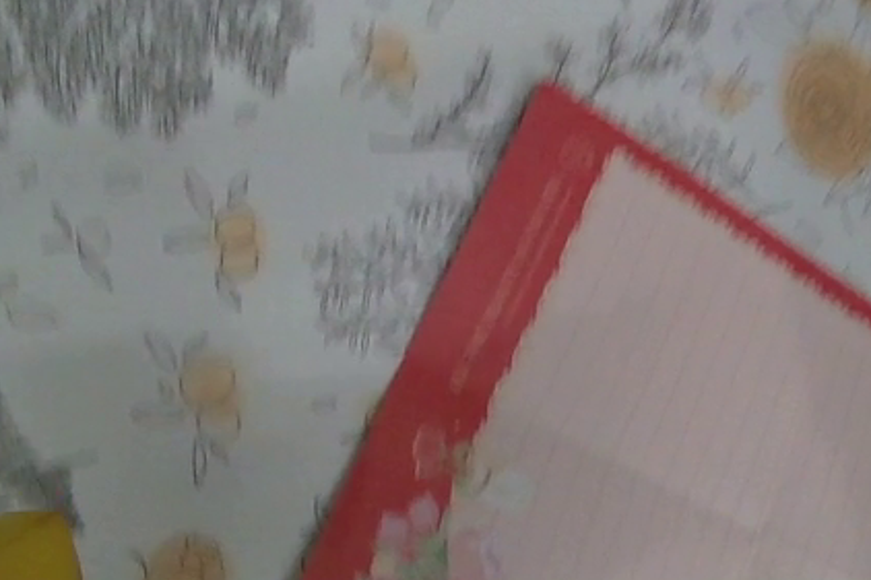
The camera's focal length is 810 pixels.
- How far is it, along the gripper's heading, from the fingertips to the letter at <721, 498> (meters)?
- 0.112 m
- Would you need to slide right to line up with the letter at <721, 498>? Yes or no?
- yes
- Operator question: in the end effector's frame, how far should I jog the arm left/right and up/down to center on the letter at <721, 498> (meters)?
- right 0.075 m, then down 0.098 m
